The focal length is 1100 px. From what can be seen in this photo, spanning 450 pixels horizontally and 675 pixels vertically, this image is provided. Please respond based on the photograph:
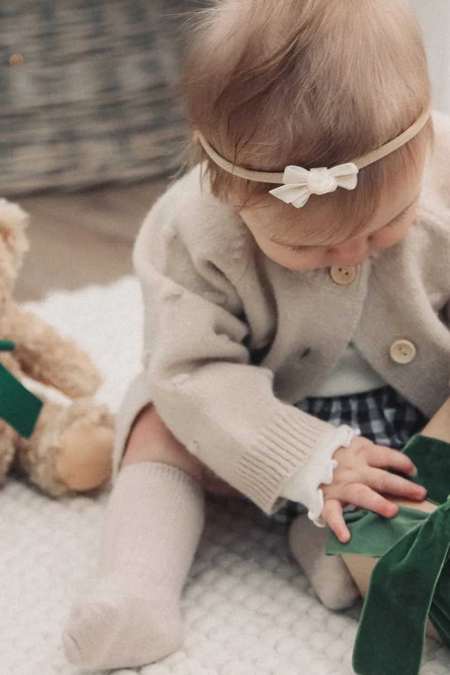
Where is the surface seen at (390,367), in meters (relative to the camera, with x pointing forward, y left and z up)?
(0.88, -0.13, -0.02)

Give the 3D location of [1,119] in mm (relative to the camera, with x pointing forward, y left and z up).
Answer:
(1645, 335, 328)

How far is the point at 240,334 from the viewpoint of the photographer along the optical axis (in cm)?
87

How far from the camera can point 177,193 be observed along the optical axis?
0.90m

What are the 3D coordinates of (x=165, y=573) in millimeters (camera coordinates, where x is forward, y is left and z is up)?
(825, 44, -174)

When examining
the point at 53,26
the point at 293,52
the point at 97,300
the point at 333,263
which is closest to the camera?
the point at 293,52

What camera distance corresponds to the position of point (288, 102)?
67 centimetres

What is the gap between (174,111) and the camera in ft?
5.74

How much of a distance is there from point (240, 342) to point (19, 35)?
93cm

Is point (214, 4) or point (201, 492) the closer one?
point (214, 4)

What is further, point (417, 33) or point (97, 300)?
point (97, 300)

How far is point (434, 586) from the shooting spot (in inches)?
27.8

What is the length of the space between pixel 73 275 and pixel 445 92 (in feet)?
1.76

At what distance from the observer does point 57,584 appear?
90 cm

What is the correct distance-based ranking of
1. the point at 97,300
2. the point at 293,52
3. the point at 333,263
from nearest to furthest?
the point at 293,52 < the point at 333,263 < the point at 97,300

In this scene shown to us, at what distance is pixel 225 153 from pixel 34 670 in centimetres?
40

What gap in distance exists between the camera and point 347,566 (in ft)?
2.65

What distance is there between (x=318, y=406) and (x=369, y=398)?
0.14ft

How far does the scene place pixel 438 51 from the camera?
1.38 metres

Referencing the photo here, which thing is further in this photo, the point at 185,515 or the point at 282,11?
the point at 185,515

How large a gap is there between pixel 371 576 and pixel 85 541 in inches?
11.7

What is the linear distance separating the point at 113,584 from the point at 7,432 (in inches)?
10.4

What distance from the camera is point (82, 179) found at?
1.68 m
